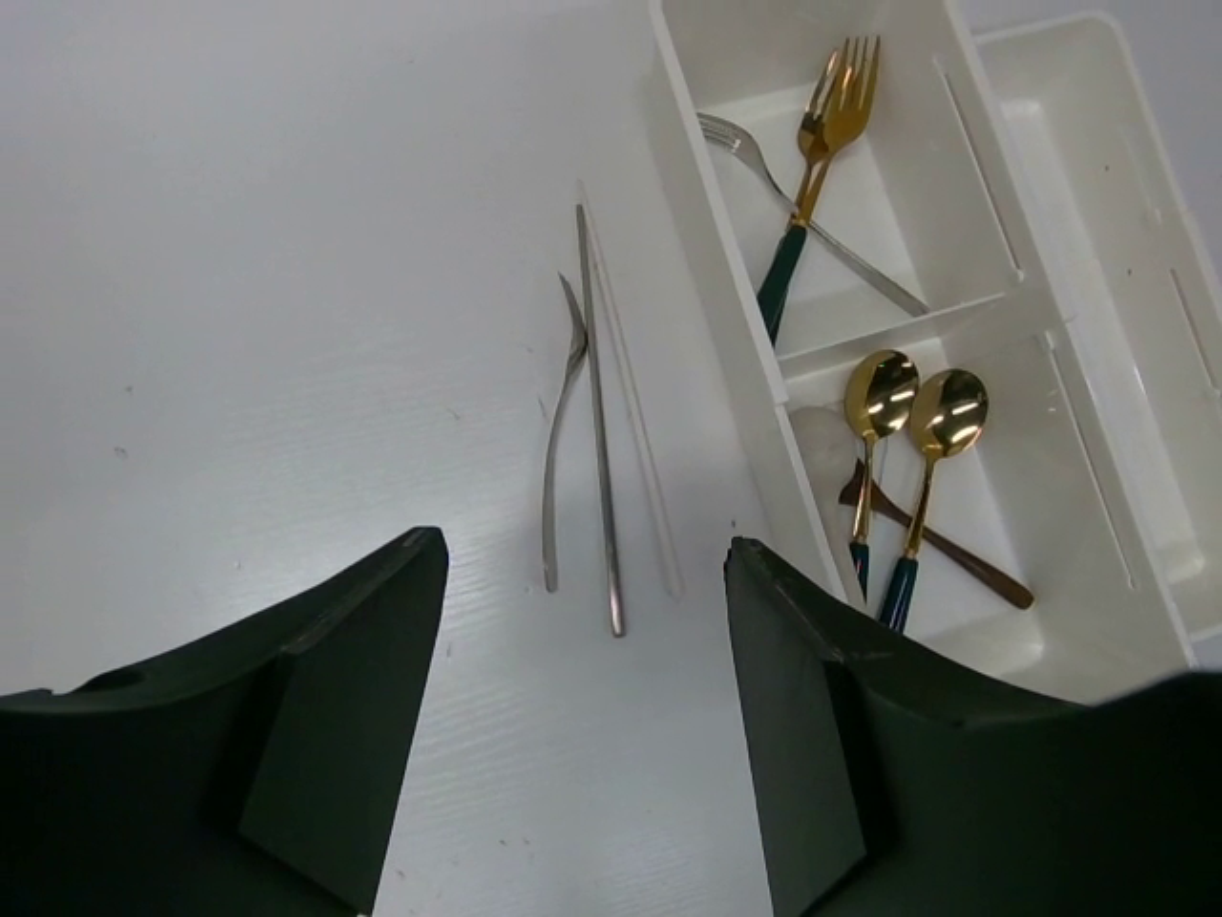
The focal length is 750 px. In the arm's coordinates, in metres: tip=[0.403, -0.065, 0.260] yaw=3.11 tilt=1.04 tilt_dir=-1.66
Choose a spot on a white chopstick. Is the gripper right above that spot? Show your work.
White chopstick: pixel (642, 447)
Spot straight below the gripper: (560, 571)
Offset right in the picture ≈ 0.042 m
Offset up in the picture ≈ 0.065 m
Picture right, in the arm's axes = (cos(yaw), sin(yaw)) = (cos(3.11), sin(3.11)) = (-1.000, 0.032)
Picture up, in the arm's axes = (-sin(yaw), cos(yaw)) = (-0.032, -1.000)
Move = offset right × picture right + offset up × picture up = 0.042 × (-1.000, 0.032) + 0.065 × (-0.032, -1.000) = (-0.044, -0.064) m
Target = tip + move = (0.403, -0.065) + (-0.044, -0.064) = (0.359, -0.129) m
Length of the move = √((-0.044)² + (-0.064)²) = 0.078 m
Lined up (within 0.02 m)? 0.078 ≥ 0.02, so no
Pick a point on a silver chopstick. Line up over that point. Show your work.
Silver chopstick: pixel (598, 432)
Spot straight below the gripper: (560, 571)
Offset right in the picture ≈ 0.019 m
Offset up in the picture ≈ 0.073 m
Picture right, in the arm's axes = (cos(yaw), sin(yaw)) = (cos(3.11), sin(3.11)) = (-1.000, 0.032)
Picture up, in the arm's axes = (-sin(yaw), cos(yaw)) = (-0.032, -1.000)
Move = offset right × picture right + offset up × picture up = 0.019 × (-1.000, 0.032) + 0.073 × (-0.032, -1.000) = (-0.021, -0.072) m
Target = tip + move = (0.403, -0.065) + (-0.021, -0.072) = (0.382, -0.137) m
Length of the move = √((-0.021)² + (-0.072)²) = 0.075 m
Lined up to begin with (within 0.02 m)? 0.075 ≥ 0.02, so no
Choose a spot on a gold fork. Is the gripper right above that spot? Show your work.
Gold fork: pixel (818, 140)
Spot straight below the gripper: (560, 571)
Offset right in the picture ≈ 0.139 m
Offset up in the picture ≈ 0.236 m
Picture right, in the arm's axes = (cos(yaw), sin(yaw)) = (cos(3.11), sin(3.11)) = (-1.000, 0.032)
Picture up, in the arm's axes = (-sin(yaw), cos(yaw)) = (-0.032, -1.000)
Move = offset right × picture right + offset up × picture up = 0.139 × (-1.000, 0.032) + 0.236 × (-0.032, -1.000) = (-0.147, -0.232) m
Target = tip + move = (0.403, -0.065) + (-0.147, -0.232) = (0.256, -0.297) m
Length of the move = √((-0.147)² + (-0.232)²) = 0.275 m
Lined up (within 0.02 m)? 0.275 ≥ 0.02, so no
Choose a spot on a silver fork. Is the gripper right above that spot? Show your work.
Silver fork: pixel (841, 243)
Spot straight below the gripper: (560, 571)
Offset right in the picture ≈ 0.151 m
Offset up in the picture ≈ 0.179 m
Picture right, in the arm's axes = (cos(yaw), sin(yaw)) = (cos(3.11), sin(3.11)) = (-1.000, 0.032)
Picture up, in the arm's axes = (-sin(yaw), cos(yaw)) = (-0.032, -1.000)
Move = offset right × picture right + offset up × picture up = 0.151 × (-1.000, 0.032) + 0.179 × (-0.032, -1.000) = (-0.157, -0.174) m
Target = tip + move = (0.403, -0.065) + (-0.157, -0.174) = (0.246, -0.239) m
Length of the move = √((-0.157)² + (-0.174)²) = 0.234 m
Lined up (within 0.02 m)? 0.234 ≥ 0.02, so no
